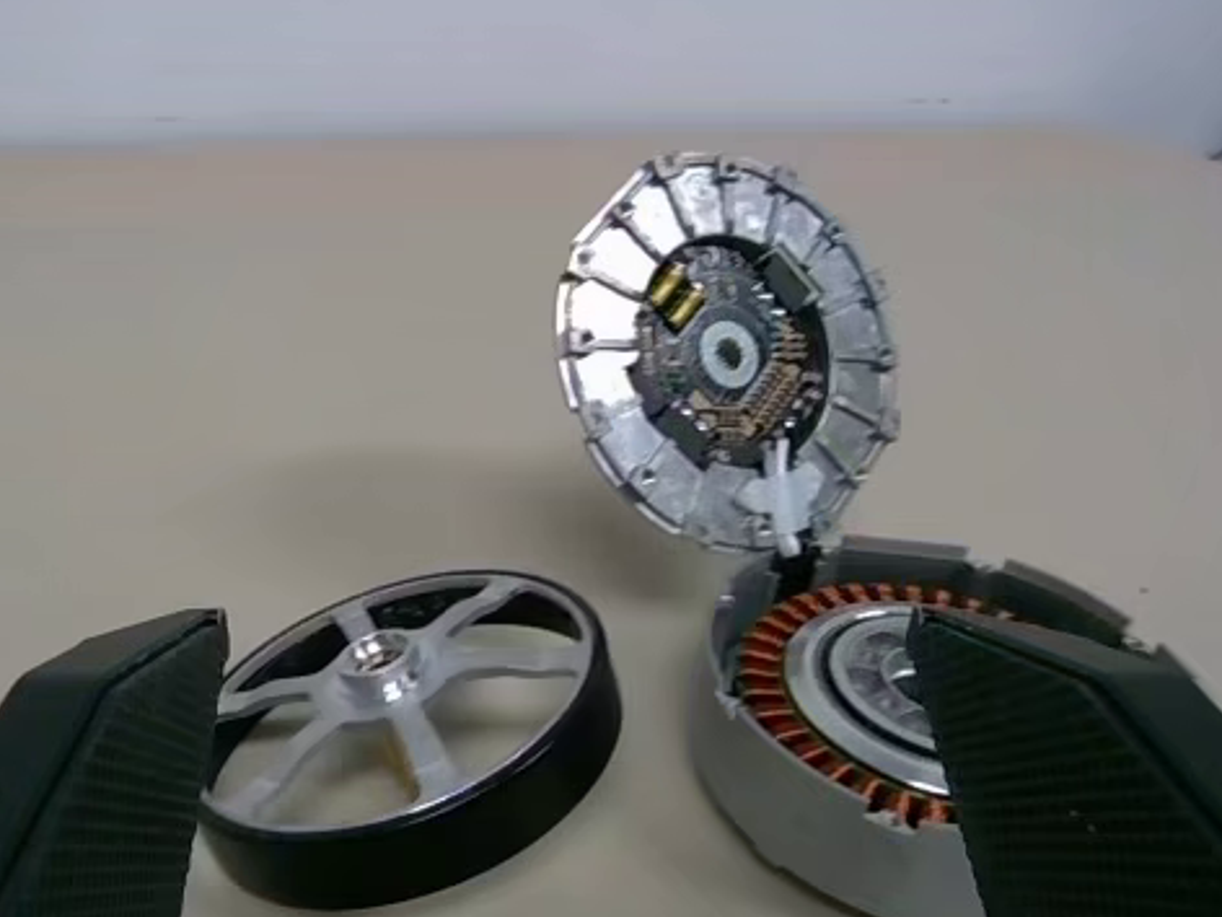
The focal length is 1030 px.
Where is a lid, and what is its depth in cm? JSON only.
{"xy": [726, 348], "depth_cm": 23.5}
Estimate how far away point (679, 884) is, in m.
0.181
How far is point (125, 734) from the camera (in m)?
0.075
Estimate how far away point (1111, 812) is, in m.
0.071
